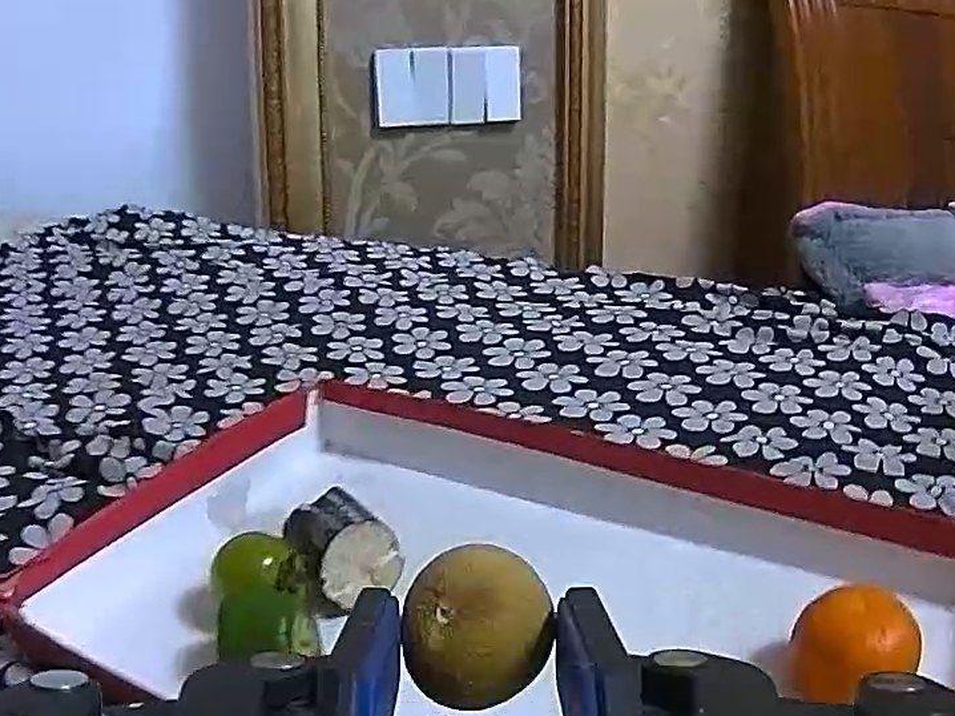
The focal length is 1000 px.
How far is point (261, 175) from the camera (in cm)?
107.8
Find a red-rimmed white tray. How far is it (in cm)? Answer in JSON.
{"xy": [664, 554], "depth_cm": 37.5}
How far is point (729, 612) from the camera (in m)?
0.341
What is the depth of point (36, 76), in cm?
102.1
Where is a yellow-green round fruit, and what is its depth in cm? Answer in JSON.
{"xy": [476, 623], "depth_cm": 13.0}
